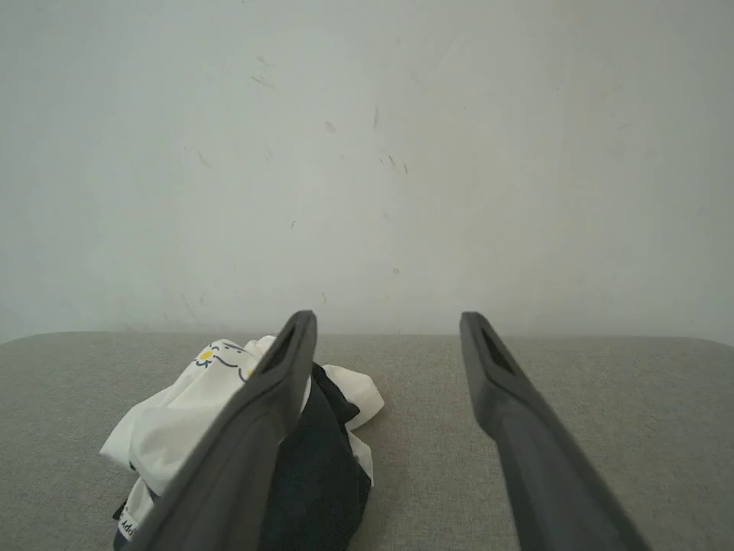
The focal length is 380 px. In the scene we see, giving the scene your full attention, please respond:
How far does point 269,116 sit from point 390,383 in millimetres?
390

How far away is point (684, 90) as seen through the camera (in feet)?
1.32

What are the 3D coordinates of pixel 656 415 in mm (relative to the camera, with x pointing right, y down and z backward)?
(255, 124, -317)

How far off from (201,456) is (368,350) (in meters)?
0.39

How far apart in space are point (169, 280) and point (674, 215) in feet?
2.57

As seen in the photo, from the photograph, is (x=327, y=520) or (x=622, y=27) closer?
(x=327, y=520)

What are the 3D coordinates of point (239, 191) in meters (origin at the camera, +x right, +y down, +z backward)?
(-0.194, -0.127, -0.583)

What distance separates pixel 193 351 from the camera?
49.9 centimetres

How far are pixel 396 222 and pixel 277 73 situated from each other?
0.25 metres

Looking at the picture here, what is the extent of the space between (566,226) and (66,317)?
36.77 inches

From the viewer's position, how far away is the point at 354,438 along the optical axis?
0.30 metres

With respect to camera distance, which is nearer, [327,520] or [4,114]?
[327,520]

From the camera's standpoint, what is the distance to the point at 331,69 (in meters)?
0.48

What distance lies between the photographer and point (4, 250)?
29.22 inches

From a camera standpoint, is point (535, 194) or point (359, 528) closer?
point (359, 528)

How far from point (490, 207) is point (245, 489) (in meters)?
0.50

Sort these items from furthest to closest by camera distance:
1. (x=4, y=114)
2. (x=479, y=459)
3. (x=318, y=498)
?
1. (x=4, y=114)
2. (x=479, y=459)
3. (x=318, y=498)

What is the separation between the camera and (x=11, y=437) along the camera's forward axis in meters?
0.37

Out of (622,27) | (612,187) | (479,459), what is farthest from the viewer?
(612,187)

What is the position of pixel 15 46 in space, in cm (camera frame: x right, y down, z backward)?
(-52.4, -34.2, -56.0)

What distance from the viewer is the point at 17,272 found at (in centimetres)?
76.2

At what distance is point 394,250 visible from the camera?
56.8cm

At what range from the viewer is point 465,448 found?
30.0 centimetres
